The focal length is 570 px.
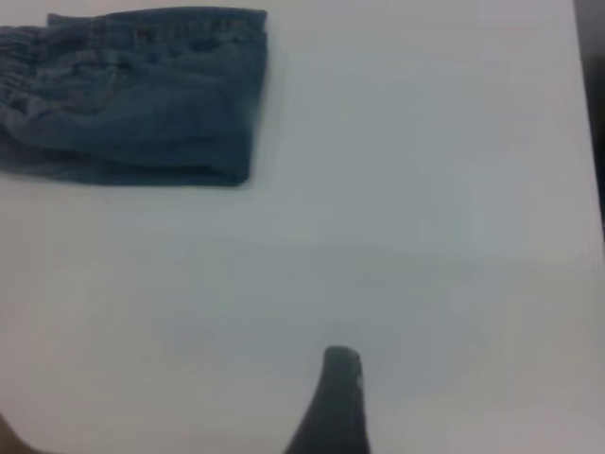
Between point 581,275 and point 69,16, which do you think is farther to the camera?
point 69,16

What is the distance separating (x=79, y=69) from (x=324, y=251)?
12.21 inches

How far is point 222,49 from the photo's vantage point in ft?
1.901

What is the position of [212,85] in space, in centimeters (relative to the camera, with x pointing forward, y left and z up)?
(54.6, 8.0, 13.9)

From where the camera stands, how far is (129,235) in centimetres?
49.5

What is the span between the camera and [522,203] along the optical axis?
1.644ft

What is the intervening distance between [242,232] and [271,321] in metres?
0.087

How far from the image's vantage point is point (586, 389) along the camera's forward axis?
416 mm

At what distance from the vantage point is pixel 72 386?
426 mm

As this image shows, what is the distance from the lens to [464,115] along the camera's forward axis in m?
0.557

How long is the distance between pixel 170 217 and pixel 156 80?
14.6 centimetres

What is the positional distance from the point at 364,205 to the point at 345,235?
0.036 meters

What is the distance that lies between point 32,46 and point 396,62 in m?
0.369

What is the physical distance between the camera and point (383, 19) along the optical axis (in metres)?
0.638

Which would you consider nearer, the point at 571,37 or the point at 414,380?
the point at 414,380

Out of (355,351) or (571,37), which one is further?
(571,37)

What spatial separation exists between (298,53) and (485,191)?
248 mm

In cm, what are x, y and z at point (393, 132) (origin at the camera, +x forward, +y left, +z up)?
(54.8, -9.2, 9.5)

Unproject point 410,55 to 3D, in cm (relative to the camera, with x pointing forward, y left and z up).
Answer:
(60.6, -11.9, 18.6)

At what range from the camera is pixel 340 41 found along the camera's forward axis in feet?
2.037

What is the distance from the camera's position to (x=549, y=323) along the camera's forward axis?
442mm
